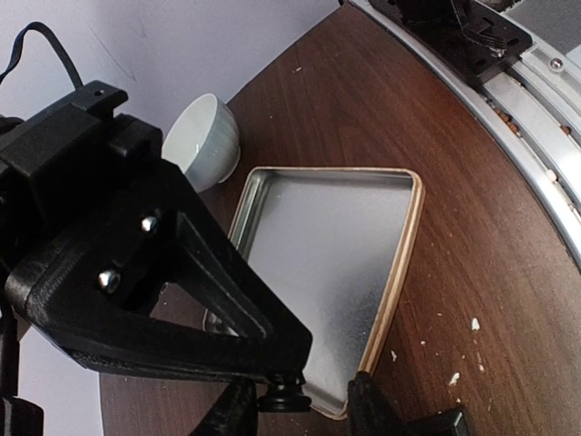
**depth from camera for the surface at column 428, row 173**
It's roughly 194 mm from the lens.

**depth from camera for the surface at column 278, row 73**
It's roughly 360 mm from the lens.

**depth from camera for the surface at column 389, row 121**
It's roughly 227 mm from the lens.

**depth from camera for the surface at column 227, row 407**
It's roughly 69 mm from the lens.

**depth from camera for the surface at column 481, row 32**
It's roughly 180 mm from the lens.

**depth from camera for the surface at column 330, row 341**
It's roughly 199 mm from the lens.

